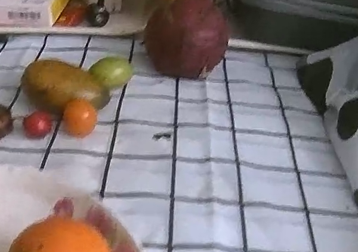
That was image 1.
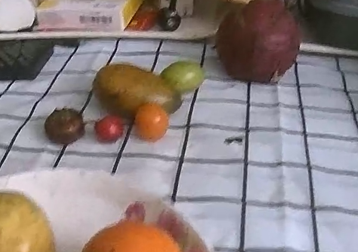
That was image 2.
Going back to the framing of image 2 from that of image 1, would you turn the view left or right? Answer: left
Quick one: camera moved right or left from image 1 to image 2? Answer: left
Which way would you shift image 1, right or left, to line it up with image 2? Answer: right
